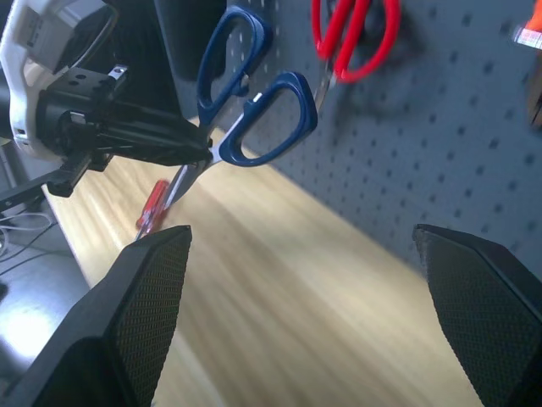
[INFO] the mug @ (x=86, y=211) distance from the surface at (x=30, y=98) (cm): no mug in view
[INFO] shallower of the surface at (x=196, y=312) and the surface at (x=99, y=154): surface at (x=99, y=154)
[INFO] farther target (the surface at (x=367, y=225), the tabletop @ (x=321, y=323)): surface at (x=367, y=225)
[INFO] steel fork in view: no
